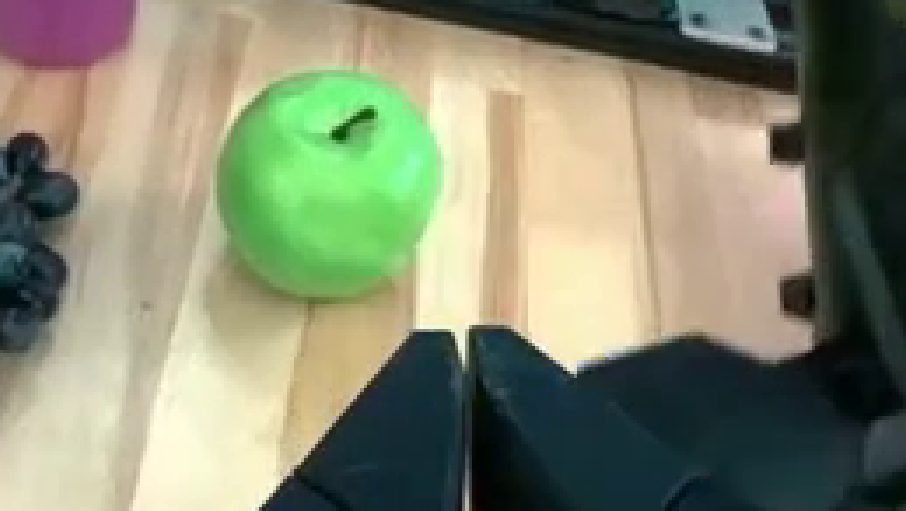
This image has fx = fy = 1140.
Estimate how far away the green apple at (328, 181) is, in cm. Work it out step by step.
Actual span ≈ 8.1 cm
Edge pixels: (328, 71), (328, 299)
Apparent span = 299 − 71 = 228 px
Distance from the camera = focal length × actual span / apparent span = 1140 × 8.1 / 228 = 40.5 cm
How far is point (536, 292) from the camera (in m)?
0.455
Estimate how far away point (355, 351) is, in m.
0.416
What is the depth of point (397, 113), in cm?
40.5
